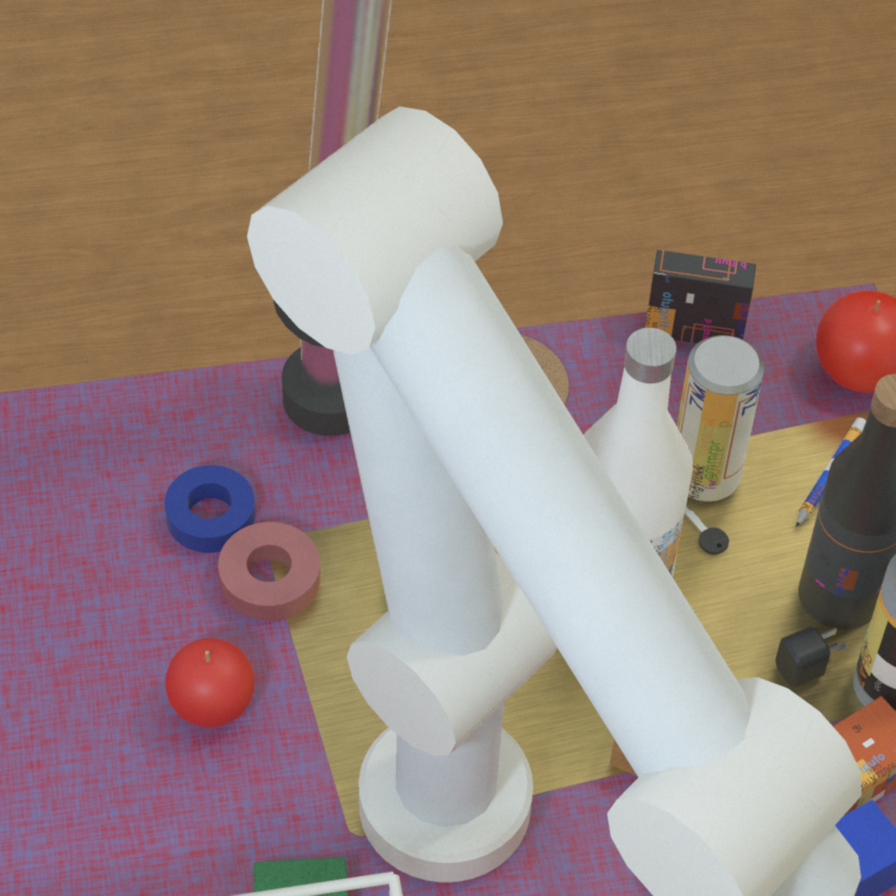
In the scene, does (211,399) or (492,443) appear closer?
(492,443)

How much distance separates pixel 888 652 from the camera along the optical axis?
155.5 cm

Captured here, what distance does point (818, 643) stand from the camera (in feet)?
5.256

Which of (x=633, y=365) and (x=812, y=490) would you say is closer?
(x=633, y=365)

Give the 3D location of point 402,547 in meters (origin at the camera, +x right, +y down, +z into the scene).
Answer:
(-0.025, 0.055, 1.296)

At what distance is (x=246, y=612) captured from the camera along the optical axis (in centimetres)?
164.1

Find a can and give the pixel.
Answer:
(719, 413)

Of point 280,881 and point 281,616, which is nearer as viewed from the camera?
point 280,881

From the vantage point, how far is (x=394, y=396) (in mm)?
1210

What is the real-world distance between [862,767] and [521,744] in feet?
0.748

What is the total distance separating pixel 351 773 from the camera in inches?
61.90

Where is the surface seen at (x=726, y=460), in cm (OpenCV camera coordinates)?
(19.9, 0.9, 167.6)

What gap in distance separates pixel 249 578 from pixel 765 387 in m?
0.430

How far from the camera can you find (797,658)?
159.5cm

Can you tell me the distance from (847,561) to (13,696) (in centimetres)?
57.6

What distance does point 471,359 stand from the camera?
114.0 centimetres

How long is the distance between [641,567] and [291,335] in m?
1.921

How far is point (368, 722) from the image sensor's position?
159.7 cm
